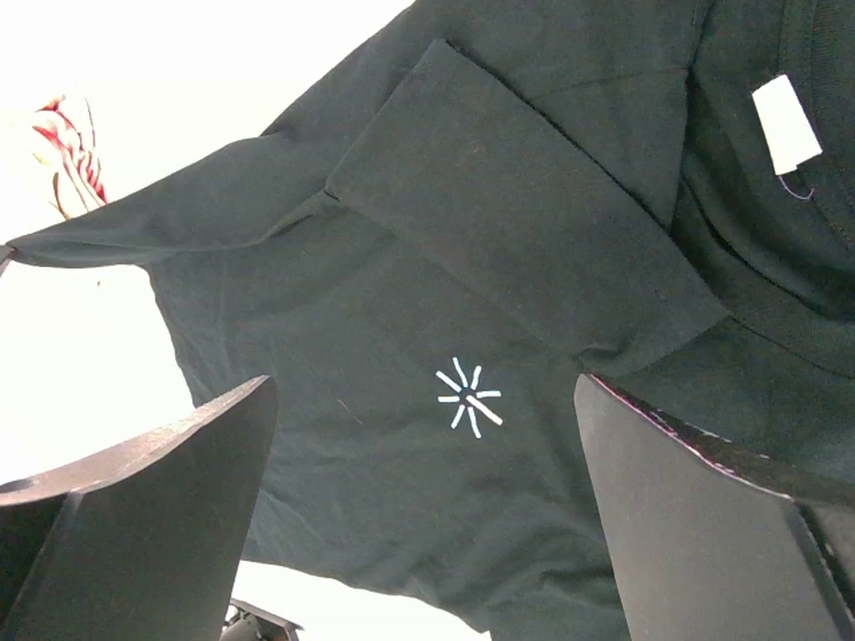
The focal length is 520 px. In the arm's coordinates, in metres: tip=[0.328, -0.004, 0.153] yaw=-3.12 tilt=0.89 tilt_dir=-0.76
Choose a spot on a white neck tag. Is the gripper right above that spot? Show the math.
White neck tag: pixel (786, 120)
Where the gripper would land: (617, 298)
Error right in the picture: about 0.057 m
Error up in the picture: about 0.077 m
Picture right, in the arm's axes = (cos(yaw), sin(yaw)) = (cos(-3.12), sin(-3.12)) = (-1.000, -0.022)
Picture up, in the arm's axes = (-sin(yaw), cos(yaw)) = (0.022, -1.000)
Move = error right * picture right + error up * picture up = 0.057 * (-1.000, -0.022) + 0.077 * (0.022, -1.000) = (-0.055, -0.078) m
Goal = tip + move = (0.328, -0.004) + (-0.055, -0.078) = (0.273, -0.082) m
Length of the move = sqrt((-0.055)^2 + (-0.078)^2) = 0.095 m
Lined up (within 0.02 m)? 0.095 >= 0.02, so no
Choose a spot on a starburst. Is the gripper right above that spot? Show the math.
Starburst: pixel (466, 397)
Where the gripper would land: (617, 298)
Error right in the picture: about -0.093 m
Error up in the picture: about -0.081 m
Picture right, in the arm's axes = (cos(yaw), sin(yaw)) = (cos(-3.12), sin(-3.12)) = (-1.000, -0.022)
Picture up, in the arm's axes = (-sin(yaw), cos(yaw)) = (0.022, -1.000)
Move = error right * picture right + error up * picture up = -0.093 * (-1.000, -0.022) + (-0.081) * (0.022, -1.000) = (0.091, 0.083) m
Goal = tip + move = (0.328, -0.004) + (0.091, 0.083) = (0.419, 0.079) m
Length of the move = sqrt(0.091^2 + 0.083^2) = 0.123 m
Lined up (within 0.02 m)? 0.123 >= 0.02, so no
